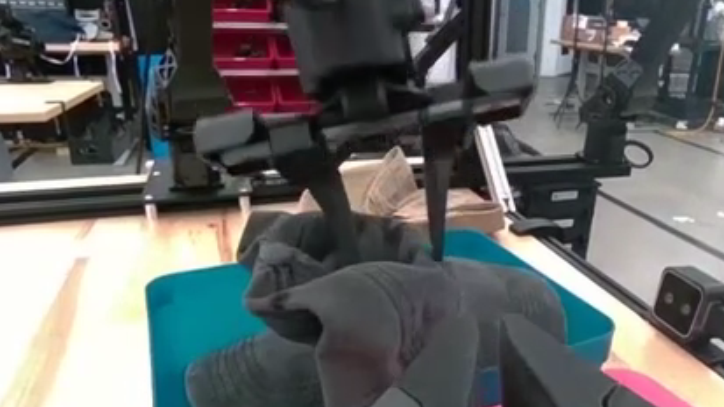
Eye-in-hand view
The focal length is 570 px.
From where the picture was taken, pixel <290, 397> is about 29.5 centimeters away.
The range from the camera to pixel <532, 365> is 7.8 centimeters.
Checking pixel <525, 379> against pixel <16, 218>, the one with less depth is pixel <525, 379>.
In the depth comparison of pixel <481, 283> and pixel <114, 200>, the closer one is pixel <481, 283>.
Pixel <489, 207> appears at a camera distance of 75.4 centimeters.
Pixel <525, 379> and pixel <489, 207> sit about 68.9 centimeters from each other.
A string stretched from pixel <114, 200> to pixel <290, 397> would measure 55.8 centimeters.
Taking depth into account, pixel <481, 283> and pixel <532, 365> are 27.4 centimeters apart.
